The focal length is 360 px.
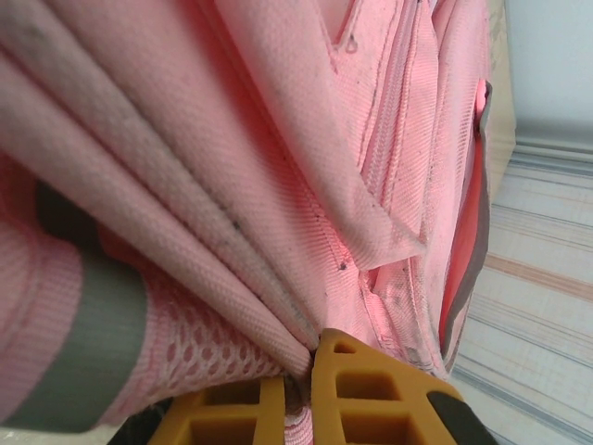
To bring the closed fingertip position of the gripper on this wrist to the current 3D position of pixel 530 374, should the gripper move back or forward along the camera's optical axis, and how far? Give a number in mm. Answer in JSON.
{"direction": "forward", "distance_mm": 528}

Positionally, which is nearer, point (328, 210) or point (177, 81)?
point (177, 81)

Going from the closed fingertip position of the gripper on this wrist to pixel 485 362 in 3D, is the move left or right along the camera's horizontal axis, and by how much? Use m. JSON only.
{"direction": "right", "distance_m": 0.356}

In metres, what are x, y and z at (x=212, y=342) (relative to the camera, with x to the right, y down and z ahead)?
(-0.014, 0.022, 0.065)

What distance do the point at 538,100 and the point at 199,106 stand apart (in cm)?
83.1

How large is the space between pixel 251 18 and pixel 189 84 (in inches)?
0.74

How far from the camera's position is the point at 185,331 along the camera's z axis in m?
0.061

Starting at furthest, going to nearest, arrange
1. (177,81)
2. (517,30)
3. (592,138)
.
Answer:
(592,138)
(517,30)
(177,81)

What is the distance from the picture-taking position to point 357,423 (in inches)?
2.32

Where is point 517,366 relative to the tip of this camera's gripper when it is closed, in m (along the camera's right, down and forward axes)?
(0.399, 0.226, 0.542)

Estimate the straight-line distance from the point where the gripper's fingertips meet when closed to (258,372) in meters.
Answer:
0.025

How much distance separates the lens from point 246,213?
71mm

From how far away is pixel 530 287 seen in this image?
667 mm

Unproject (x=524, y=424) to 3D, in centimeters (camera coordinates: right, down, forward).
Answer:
(39.2, 34.4, 60.3)

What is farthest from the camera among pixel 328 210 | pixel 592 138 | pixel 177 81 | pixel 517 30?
pixel 592 138

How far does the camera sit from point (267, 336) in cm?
7.2

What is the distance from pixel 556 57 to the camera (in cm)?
58.7

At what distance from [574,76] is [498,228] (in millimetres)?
296

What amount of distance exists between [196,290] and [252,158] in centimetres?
3.0

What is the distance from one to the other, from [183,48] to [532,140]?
2.885 feet

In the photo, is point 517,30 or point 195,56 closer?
point 195,56

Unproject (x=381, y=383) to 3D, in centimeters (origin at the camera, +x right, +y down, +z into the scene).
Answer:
(1.7, 3.2, 7.0)

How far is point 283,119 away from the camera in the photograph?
0.260 feet

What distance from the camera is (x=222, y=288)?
0.064 m

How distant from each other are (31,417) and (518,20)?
2.384ft

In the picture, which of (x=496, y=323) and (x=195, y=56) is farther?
(x=496, y=323)

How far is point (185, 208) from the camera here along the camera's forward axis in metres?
0.060
